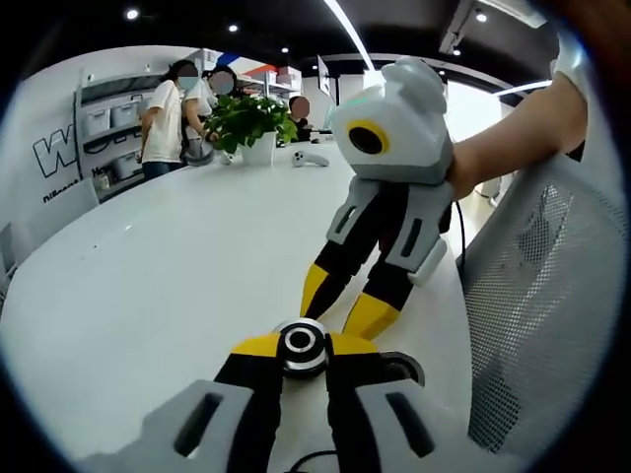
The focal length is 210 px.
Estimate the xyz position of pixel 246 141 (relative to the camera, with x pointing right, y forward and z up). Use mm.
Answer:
(-236, 674, 361)

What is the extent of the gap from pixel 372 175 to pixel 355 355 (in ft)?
0.419

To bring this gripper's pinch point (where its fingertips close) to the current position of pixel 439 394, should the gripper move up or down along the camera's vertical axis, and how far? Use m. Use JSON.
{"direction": "down", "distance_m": 0.046}

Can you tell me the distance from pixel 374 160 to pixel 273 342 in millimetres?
127

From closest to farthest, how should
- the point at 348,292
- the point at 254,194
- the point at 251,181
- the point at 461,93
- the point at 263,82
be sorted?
the point at 348,292, the point at 254,194, the point at 251,181, the point at 263,82, the point at 461,93

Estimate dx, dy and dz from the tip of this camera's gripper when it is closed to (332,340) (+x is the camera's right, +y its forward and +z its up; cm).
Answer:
(0.8, -1.3, 0.5)

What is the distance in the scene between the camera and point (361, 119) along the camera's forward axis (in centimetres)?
10.3

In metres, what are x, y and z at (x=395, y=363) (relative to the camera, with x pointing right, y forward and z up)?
(0.052, 0.104, -0.075)

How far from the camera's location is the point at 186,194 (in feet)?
1.584

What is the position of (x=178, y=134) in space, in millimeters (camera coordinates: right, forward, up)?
(-939, 1114, 749)

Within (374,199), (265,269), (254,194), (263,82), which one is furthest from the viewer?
(263,82)

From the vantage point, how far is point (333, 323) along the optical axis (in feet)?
0.514

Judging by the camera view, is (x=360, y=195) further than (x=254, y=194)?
No

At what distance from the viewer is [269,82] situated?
2892 millimetres

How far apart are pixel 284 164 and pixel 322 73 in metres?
1.578

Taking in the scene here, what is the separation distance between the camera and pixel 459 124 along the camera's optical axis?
3733 millimetres

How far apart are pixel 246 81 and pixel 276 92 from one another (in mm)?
1195

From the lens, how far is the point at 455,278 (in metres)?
0.192

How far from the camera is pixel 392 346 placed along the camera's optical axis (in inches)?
5.26

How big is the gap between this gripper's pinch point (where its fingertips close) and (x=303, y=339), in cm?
1.9

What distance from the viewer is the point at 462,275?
208 mm

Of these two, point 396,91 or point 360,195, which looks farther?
point 360,195

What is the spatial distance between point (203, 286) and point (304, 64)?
5.908 meters

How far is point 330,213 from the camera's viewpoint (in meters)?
0.338

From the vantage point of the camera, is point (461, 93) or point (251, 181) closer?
point (251, 181)

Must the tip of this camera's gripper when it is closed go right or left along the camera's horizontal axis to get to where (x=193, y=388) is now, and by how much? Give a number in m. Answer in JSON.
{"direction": "left", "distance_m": 0.043}

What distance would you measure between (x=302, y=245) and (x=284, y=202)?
6.21 inches
